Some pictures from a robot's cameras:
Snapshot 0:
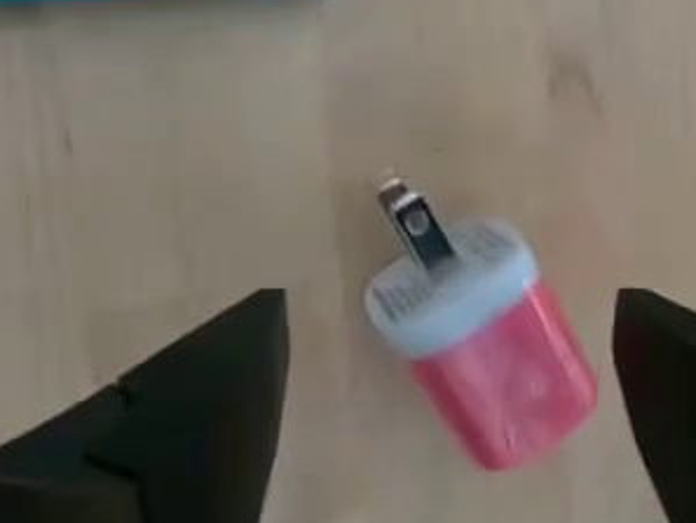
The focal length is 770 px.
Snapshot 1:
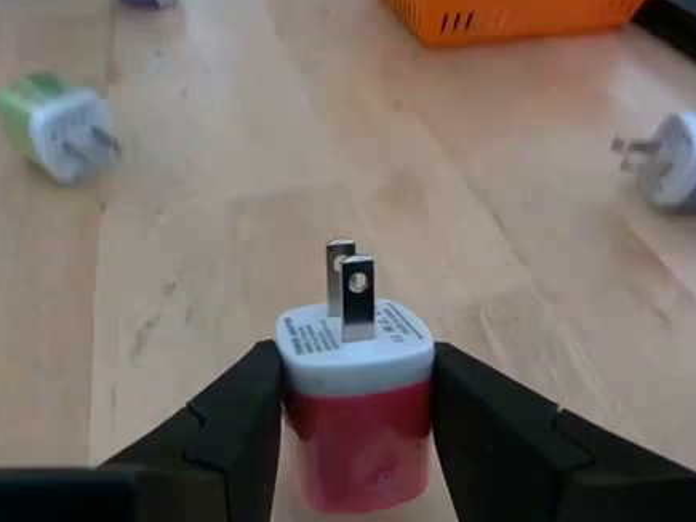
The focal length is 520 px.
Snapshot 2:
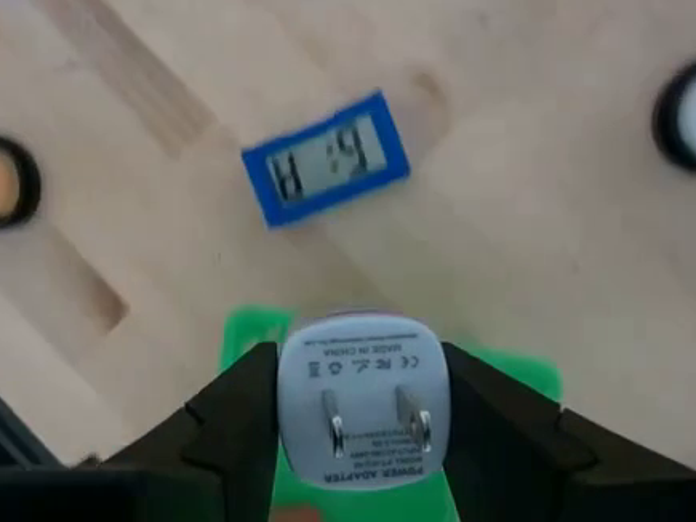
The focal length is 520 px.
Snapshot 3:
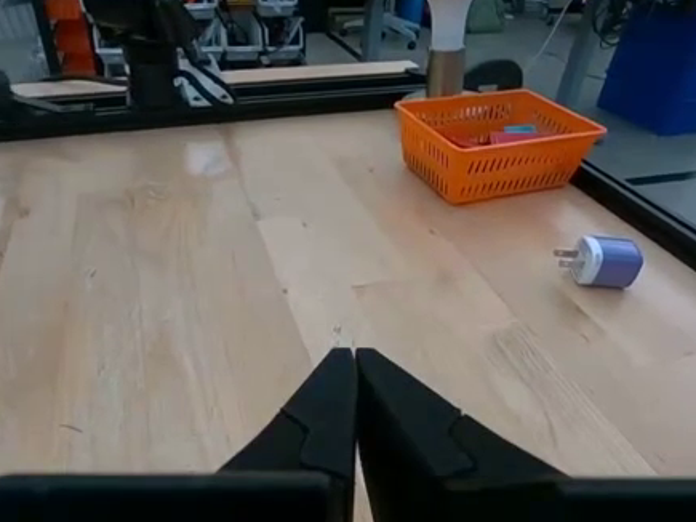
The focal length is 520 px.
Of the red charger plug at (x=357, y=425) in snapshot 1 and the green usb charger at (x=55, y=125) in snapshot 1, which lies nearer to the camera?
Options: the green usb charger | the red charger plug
the red charger plug
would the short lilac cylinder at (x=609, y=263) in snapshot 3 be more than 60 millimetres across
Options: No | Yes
No
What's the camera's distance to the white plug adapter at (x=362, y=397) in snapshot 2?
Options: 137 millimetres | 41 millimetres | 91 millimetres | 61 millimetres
91 millimetres
